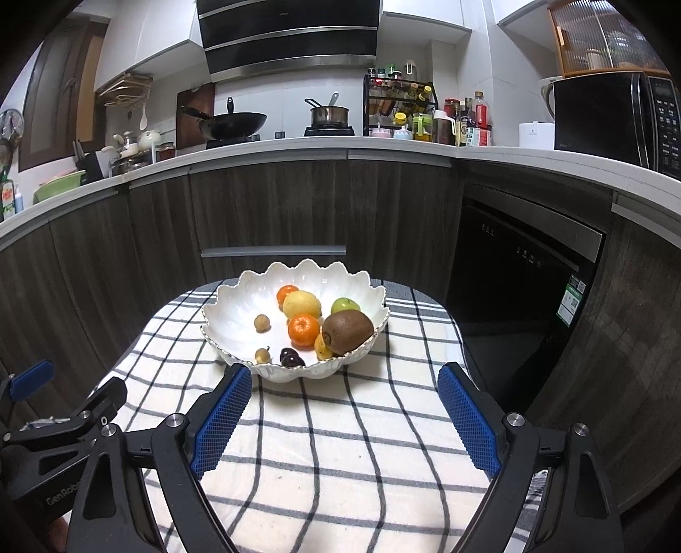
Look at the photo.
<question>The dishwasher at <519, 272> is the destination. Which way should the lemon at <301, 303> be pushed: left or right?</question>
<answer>Right.</answer>
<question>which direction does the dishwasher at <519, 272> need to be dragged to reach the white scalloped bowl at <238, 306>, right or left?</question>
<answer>Left.</answer>
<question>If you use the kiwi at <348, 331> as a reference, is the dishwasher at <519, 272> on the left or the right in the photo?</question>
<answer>Right.</answer>
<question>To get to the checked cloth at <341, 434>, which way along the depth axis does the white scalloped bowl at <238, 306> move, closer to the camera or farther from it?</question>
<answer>Closer.</answer>
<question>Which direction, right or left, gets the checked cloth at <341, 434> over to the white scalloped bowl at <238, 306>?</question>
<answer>Left.</answer>
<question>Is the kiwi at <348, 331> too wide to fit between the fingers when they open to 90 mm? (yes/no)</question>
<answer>No.</answer>
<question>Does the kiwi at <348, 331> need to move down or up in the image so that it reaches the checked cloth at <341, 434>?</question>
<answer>Down.</answer>
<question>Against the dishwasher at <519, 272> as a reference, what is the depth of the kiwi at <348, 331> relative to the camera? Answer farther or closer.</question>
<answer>Closer.</answer>
